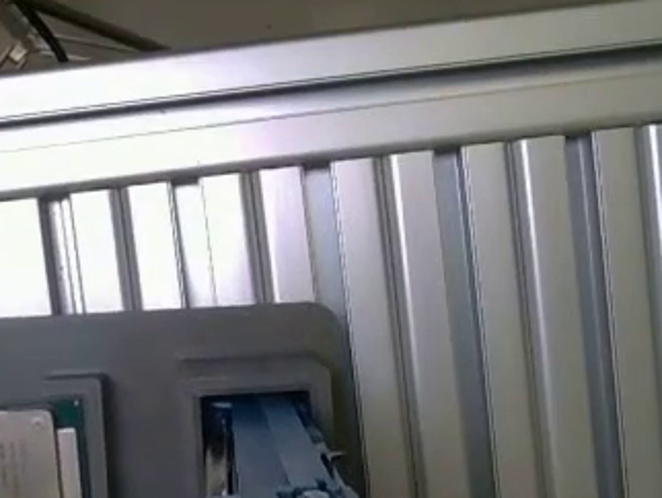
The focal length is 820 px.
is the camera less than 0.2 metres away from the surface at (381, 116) no
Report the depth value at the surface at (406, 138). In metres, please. ~0.254 metres
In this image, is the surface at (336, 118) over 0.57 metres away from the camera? no
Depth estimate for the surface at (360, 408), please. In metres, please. ~0.249 metres
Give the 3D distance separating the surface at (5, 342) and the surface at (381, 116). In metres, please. ~0.131 metres
